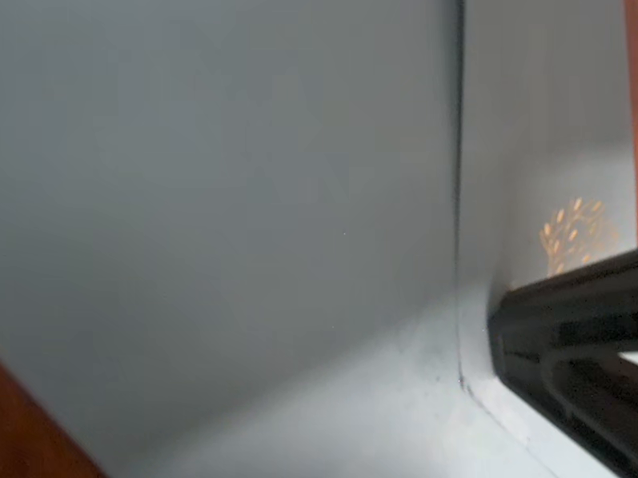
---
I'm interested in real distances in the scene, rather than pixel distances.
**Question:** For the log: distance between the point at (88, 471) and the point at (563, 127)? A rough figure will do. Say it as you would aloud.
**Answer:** four inches

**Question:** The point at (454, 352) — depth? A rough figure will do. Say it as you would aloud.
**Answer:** four inches

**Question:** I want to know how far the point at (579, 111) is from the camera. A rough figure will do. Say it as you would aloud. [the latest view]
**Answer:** four inches

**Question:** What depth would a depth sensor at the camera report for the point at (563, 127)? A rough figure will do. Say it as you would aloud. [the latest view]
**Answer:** four inches

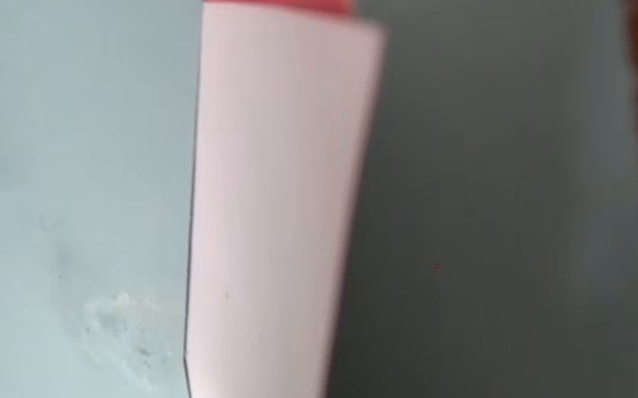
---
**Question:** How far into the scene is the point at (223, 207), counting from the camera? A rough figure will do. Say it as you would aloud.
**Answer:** three inches

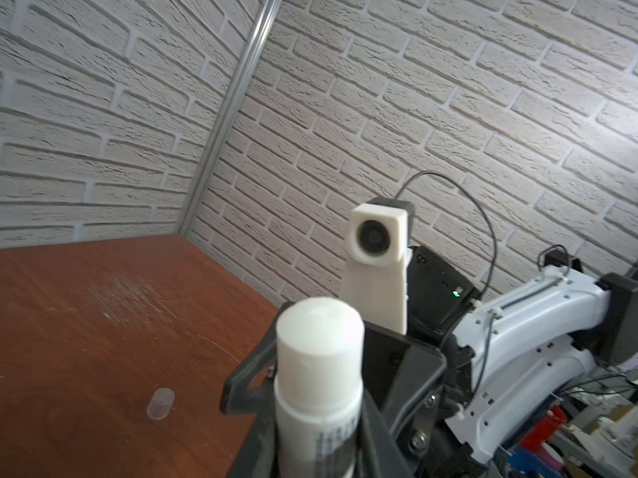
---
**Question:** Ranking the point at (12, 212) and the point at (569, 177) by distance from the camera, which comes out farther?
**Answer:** the point at (569, 177)

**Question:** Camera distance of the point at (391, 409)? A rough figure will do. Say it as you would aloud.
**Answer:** five inches

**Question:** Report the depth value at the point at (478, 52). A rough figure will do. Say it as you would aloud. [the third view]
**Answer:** twenty-three inches

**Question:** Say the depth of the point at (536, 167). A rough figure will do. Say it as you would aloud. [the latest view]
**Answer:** twenty-three inches

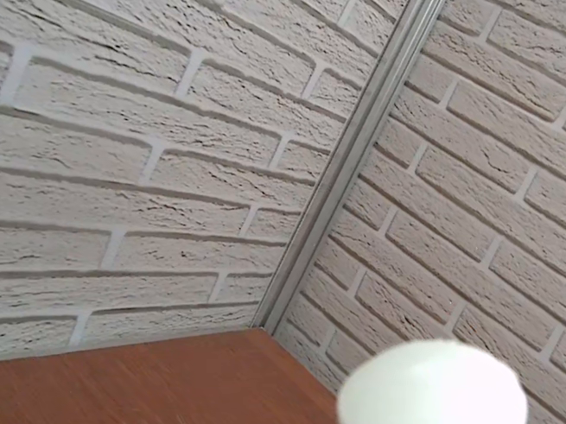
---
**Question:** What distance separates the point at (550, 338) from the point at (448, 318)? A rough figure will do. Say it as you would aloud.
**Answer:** five inches

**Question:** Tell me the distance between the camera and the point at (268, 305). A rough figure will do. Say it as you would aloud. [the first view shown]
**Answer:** three inches

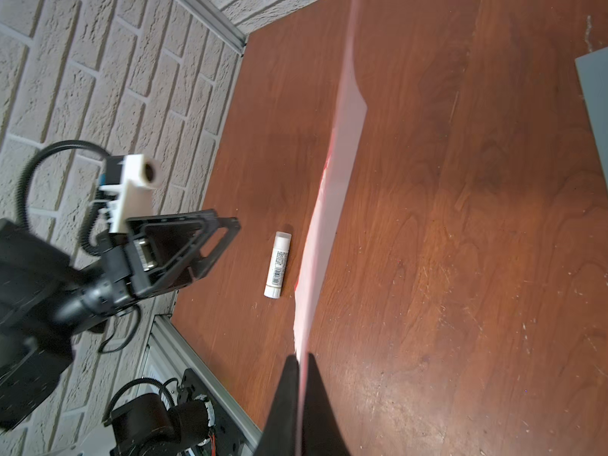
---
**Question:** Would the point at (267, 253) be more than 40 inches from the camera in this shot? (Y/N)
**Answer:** N

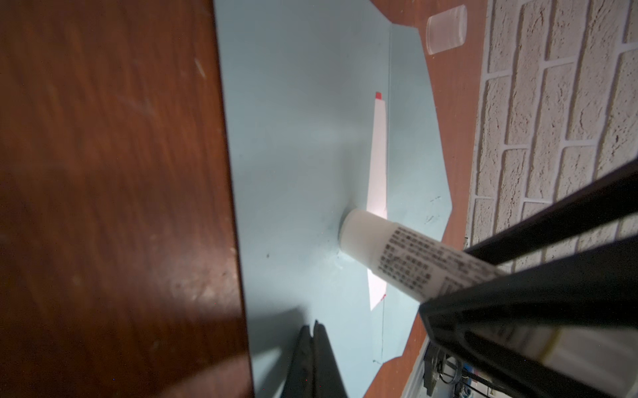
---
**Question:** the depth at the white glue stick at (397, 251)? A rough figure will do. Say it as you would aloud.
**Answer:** four inches

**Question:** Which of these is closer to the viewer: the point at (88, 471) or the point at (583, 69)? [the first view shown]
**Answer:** the point at (88, 471)

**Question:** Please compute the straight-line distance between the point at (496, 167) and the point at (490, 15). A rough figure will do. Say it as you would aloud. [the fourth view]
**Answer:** seven inches

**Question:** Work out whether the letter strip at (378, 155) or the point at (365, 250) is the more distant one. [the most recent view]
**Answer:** the letter strip at (378, 155)

